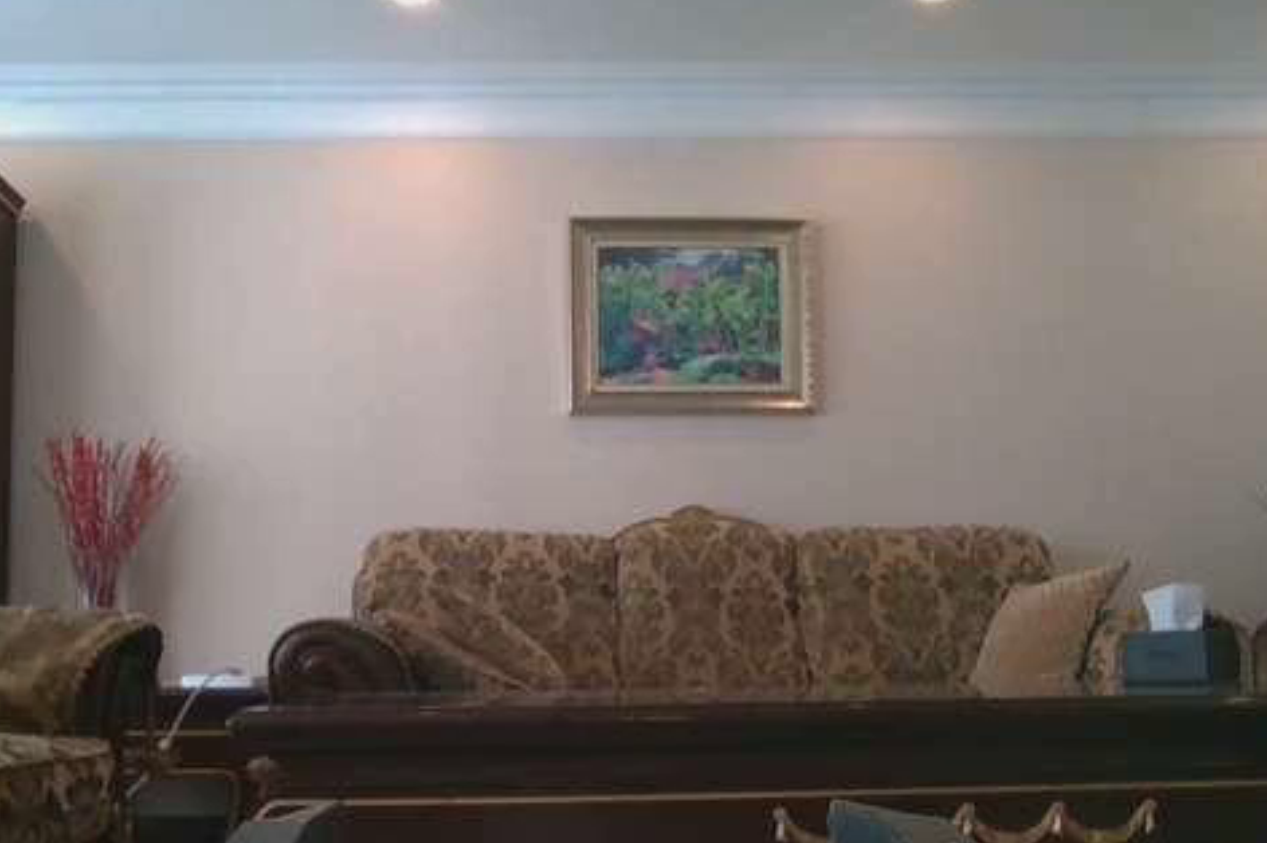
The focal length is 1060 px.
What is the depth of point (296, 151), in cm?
341.7
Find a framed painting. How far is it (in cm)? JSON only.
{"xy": [691, 304], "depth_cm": 339.6}
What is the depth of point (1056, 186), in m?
3.46
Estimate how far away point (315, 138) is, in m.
3.42
